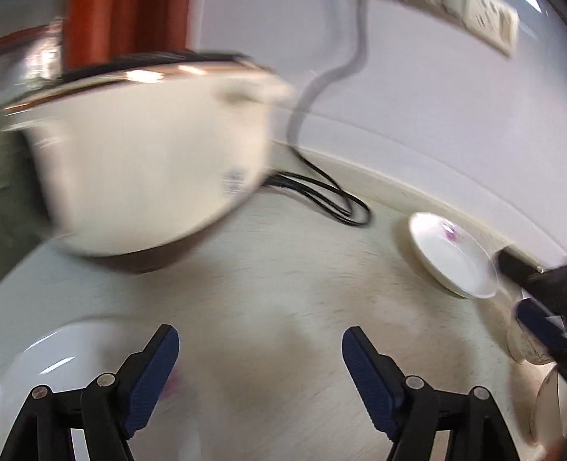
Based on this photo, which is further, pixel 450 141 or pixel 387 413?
pixel 450 141

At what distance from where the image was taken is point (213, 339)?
0.166 meters

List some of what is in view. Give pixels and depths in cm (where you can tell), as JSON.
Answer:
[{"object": "cream rice cooker", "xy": [147, 155], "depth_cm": 13.2}, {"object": "small flowered dish", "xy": [448, 255], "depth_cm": 30.0}, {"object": "pale speckled counter", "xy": [285, 314], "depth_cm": 19.4}, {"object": "black cord", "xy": [322, 197]}, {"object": "socket strip", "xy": [489, 13]}, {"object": "white plate", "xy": [55, 373], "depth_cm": 10.7}]

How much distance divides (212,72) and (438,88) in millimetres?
288

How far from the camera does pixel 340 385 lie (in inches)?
6.01

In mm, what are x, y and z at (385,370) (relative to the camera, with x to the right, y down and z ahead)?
(37, 48, 76)

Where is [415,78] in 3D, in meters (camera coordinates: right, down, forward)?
(0.175, -0.202, 0.262)

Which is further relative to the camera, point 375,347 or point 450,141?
point 450,141

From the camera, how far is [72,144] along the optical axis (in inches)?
3.94

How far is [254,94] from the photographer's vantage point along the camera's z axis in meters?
0.154

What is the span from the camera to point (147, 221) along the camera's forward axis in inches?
6.01

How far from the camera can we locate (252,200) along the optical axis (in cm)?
31.3

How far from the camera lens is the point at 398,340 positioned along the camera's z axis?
0.620 ft

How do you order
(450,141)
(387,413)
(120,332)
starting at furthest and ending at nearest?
(450,141)
(120,332)
(387,413)

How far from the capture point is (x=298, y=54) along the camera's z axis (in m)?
0.300

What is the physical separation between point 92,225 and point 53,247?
14.1cm

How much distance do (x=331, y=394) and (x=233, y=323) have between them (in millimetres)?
89

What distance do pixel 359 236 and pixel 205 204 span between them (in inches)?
7.21
